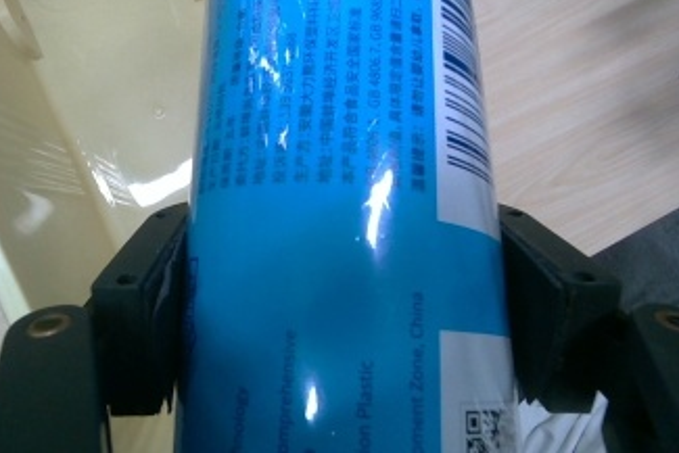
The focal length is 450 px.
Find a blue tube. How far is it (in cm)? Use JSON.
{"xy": [347, 358], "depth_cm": 6.4}
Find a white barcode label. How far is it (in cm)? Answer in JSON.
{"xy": [466, 203], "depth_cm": 7.4}
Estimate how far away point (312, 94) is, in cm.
7.3
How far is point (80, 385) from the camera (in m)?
0.055
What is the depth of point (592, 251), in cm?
39.0
